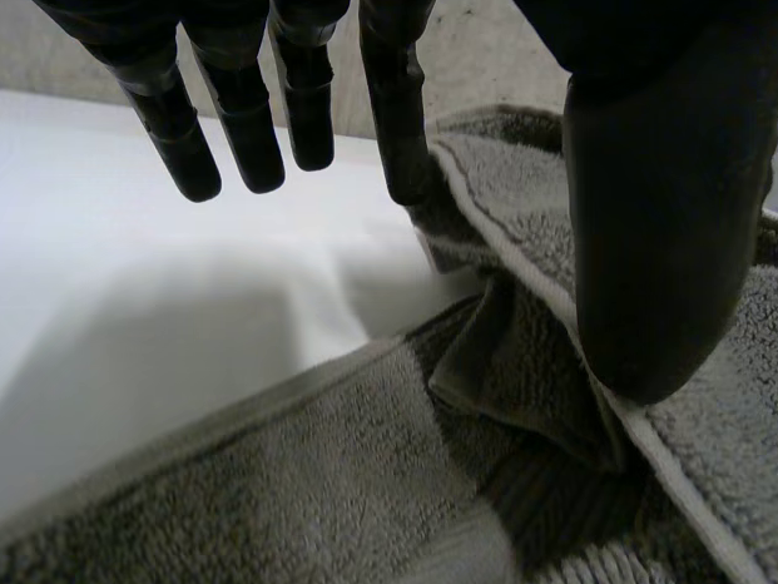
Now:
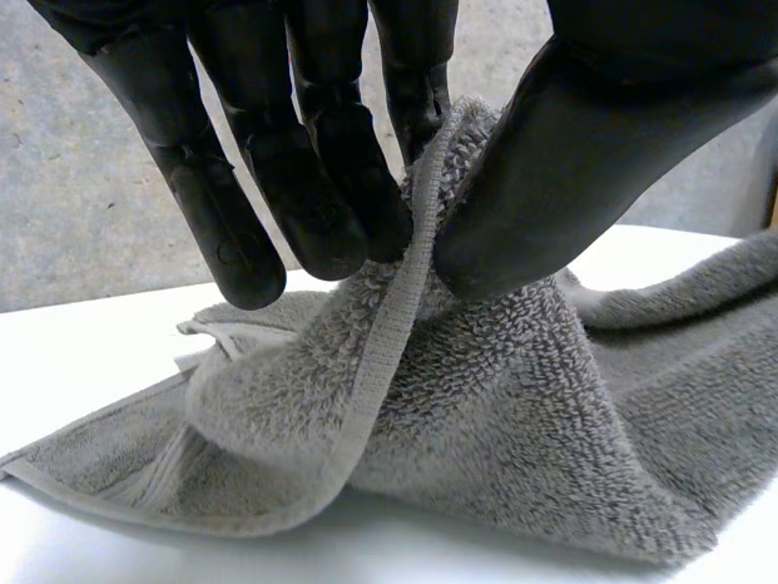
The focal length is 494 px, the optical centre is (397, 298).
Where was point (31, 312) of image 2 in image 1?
[70, 102]
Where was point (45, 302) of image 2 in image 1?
[86, 97]
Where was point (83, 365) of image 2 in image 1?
[76, 145]
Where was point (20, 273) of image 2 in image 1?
[67, 61]
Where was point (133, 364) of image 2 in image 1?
[119, 156]
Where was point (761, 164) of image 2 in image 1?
out of view
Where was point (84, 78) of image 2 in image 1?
out of view
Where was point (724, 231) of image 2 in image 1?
out of view
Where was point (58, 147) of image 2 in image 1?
out of view
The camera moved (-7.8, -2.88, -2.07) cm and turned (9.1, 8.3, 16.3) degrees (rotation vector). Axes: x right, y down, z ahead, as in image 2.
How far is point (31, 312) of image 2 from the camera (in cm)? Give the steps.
Match in image 1: (70, 102)
Lens distortion: small
Corrected for the turn = (70, 102) rotated by (-9.1, -8.3, -16.3) degrees = (-65, 286)
Parallax in x = -65 − 31 = -96 px
Pixels from centre = -65 − 397 = -462 px
Depth = (focal length × move right − pixels from centre × move ahead) / parallax = (494 × (-7.8) − (-462) × (-2.07)) / (-96) = (-3853.2 − 956.34) / (-96) = -4809.54 / (-96) = 50.1 cm
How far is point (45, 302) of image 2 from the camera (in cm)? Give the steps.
Match in image 1: (86, 97)
Lens distortion: small
Corrected for the turn = (86, 97) rotated by (-9.1, -8.3, -16.3) degrees = (-47, 276)
Parallax in x = -47 − 45 = -92 px
Pixels from centre = -47 − 397 = -444 px
Depth = (focal length × move right − pixels from centre × move ahead) / parallax = (494 × (-7.8) − (-444) × (-2.07)) / (-92) = (-3853.2 − 919.08) / (-92) = -4772.28 / (-92) = 51.9 cm
